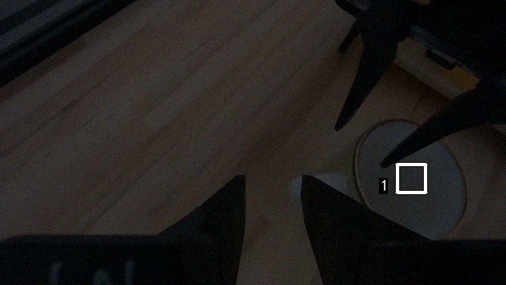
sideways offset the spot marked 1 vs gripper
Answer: Right by 108 mm.
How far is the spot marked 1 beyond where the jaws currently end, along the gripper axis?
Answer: Roughly 76 mm.
